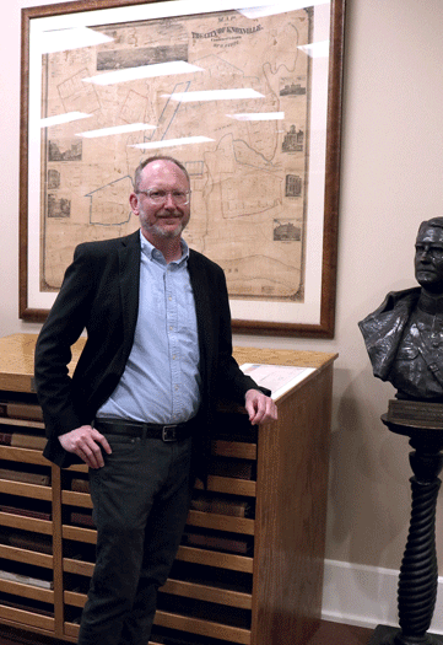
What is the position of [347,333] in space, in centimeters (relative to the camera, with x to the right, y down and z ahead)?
(49, 4, 300)

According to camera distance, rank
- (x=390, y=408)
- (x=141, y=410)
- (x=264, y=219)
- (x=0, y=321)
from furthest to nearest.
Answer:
(x=0, y=321)
(x=264, y=219)
(x=390, y=408)
(x=141, y=410)

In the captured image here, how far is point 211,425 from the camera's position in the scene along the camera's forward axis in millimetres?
2328

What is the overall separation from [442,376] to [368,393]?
0.51 meters

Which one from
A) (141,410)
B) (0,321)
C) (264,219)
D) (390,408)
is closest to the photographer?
(141,410)

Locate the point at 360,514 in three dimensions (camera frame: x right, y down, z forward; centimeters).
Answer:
(54, 75, 302)

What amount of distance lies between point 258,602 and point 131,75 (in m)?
2.11

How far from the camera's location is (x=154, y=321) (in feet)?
7.28

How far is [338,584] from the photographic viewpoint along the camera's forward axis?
3.05 m

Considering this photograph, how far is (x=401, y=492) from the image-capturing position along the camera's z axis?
9.72 ft

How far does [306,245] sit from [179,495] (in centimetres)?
116

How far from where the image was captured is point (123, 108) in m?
3.26

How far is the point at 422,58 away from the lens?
2833mm

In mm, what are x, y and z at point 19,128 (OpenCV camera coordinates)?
(-892, -852, 3507)

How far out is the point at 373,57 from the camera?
114 inches

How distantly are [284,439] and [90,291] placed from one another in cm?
78

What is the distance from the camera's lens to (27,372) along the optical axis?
265cm

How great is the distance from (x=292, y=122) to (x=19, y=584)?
1964 mm

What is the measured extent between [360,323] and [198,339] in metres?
0.70

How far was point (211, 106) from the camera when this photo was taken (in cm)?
311

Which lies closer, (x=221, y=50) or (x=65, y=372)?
(x=65, y=372)

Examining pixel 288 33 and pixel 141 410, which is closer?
pixel 141 410

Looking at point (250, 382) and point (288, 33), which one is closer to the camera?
point (250, 382)
